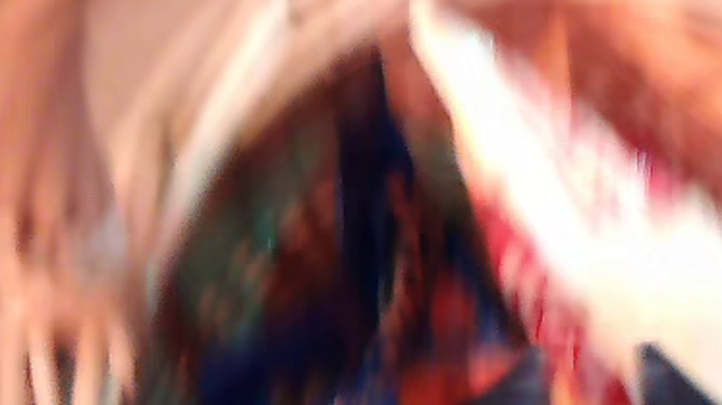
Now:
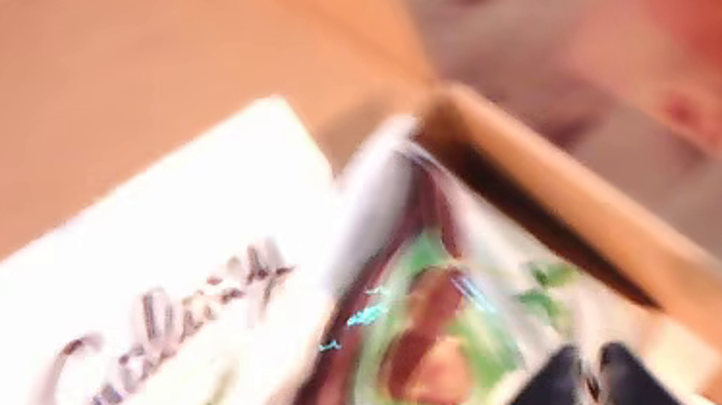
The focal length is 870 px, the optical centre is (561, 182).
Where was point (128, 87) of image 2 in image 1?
out of view
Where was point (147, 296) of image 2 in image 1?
out of view
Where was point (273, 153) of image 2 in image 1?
out of view
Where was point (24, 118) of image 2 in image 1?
out of view
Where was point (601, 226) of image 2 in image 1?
out of view
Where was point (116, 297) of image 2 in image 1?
out of view
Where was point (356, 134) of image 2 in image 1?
out of view
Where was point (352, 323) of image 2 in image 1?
out of view
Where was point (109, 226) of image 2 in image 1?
out of view
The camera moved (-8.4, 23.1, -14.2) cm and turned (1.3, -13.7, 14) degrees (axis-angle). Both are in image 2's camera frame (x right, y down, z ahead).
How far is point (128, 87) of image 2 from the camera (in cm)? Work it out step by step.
Same point in image 1: out of view, so can't triangulate
Depth by eye ≈ 32.5 cm
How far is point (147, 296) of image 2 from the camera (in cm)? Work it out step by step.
Same point in image 1: out of view, so can't triangulate
Depth by eye ≈ 23.6 cm
